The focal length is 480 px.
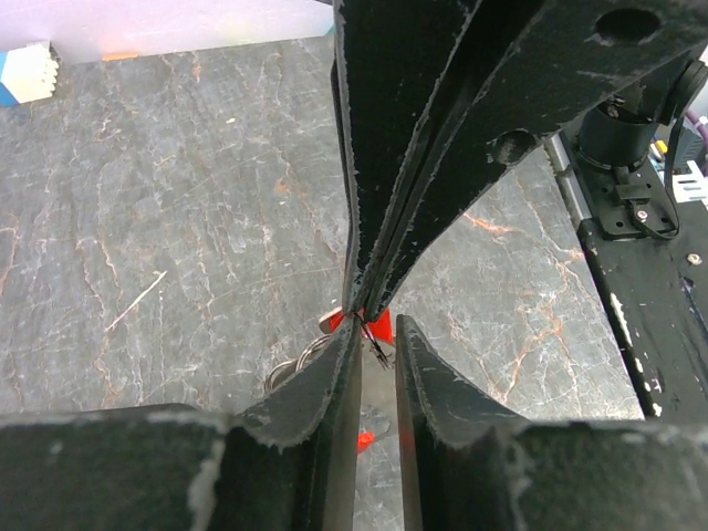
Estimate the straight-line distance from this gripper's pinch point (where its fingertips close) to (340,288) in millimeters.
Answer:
261

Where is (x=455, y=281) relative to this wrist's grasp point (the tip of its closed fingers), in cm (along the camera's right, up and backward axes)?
(7.8, 0.6, -25.1)

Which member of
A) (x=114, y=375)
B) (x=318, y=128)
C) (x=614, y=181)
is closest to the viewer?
(x=114, y=375)

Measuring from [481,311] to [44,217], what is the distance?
43.4 centimetres

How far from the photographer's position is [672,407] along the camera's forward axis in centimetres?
32.4

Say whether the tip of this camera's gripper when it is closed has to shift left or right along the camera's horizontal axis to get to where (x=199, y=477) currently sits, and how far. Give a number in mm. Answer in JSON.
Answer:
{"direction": "left", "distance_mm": 18}

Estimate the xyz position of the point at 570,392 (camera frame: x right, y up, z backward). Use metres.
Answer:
(0.158, -0.092, -0.339)

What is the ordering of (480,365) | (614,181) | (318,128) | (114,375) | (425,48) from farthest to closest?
(318,128) → (614,181) → (114,375) → (480,365) → (425,48)

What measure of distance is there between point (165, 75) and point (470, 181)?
0.610 meters

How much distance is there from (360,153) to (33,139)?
0.603 meters

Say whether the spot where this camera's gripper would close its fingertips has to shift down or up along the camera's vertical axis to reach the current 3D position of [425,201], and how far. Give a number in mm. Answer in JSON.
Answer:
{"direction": "up", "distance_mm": 33}

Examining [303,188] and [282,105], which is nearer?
[303,188]

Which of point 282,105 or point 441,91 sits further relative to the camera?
point 282,105

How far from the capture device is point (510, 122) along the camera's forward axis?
0.083 meters

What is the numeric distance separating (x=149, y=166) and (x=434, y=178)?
48.6 cm

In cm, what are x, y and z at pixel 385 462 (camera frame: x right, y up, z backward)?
(2.2, -13.6, -32.8)

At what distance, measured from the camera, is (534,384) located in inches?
13.59

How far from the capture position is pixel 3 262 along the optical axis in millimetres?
466

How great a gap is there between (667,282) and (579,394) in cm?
12.8

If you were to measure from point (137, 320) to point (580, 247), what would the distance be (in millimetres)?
384

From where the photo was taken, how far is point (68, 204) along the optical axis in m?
0.499

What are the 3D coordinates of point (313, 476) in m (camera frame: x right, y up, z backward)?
(-0.004, -0.023, -0.052)

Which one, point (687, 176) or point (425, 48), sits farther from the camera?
point (687, 176)

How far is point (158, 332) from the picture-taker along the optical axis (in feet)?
1.330

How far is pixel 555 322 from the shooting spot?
14.54 inches

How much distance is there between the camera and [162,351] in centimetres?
39.5

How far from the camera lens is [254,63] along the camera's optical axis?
602mm
